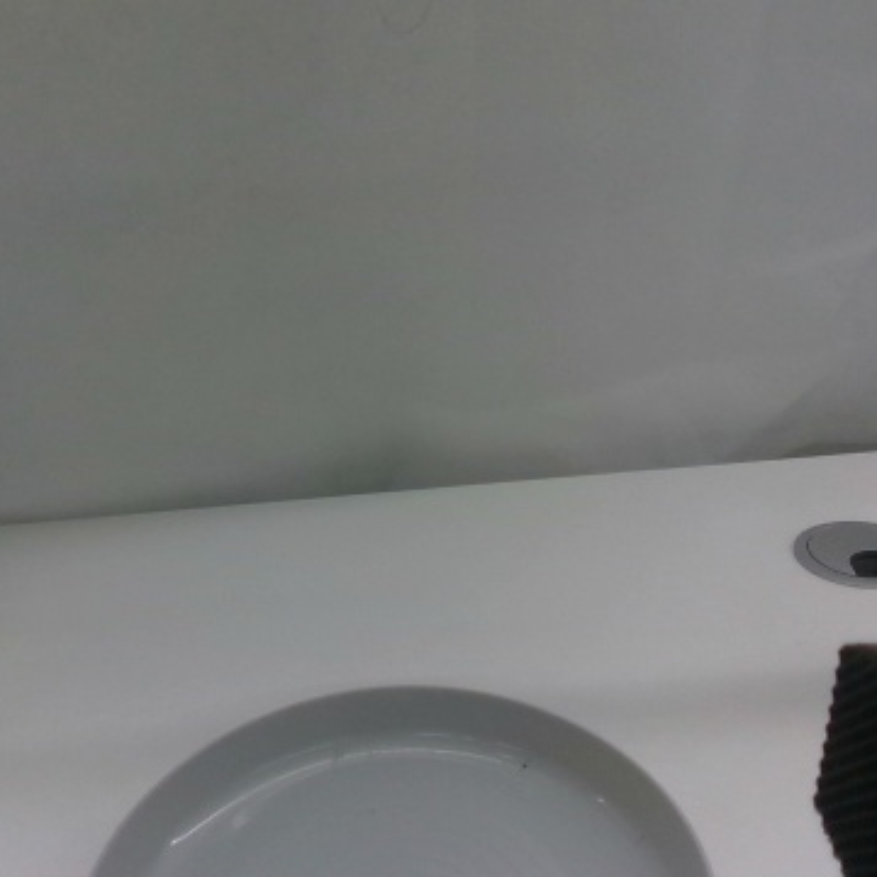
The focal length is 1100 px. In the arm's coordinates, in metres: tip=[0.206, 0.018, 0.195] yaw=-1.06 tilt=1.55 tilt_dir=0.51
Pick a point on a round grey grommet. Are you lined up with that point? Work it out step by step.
Round grey grommet: at (863, 554)
Where the gripper would land if lowered straight down: below the picture
Error right in the picture ≈ 0.218 m
Error up in the picture ≈ 0.350 m
Picture right, in the arm's axes = (cos(yaw), sin(yaw)) = (cos(-1.06), sin(-1.06)) = (0.489, -0.872)
Picture up, in the arm's axes = (-sin(yaw), cos(yaw)) = (0.872, 0.489)
Move = error right × picture right + error up × picture up = 0.218 × (0.489, -0.872) + 0.350 × (0.872, 0.489) = (0.412, -0.019) m
New position = tip + move = (0.206, 0.018) + (0.412, -0.019) = (0.618, -0.001) m
Distance to move = √(0.412² + (-0.019)²) = 0.412 m
Lined up (within 0.02 m)? 0.412 ≥ 0.02, so no
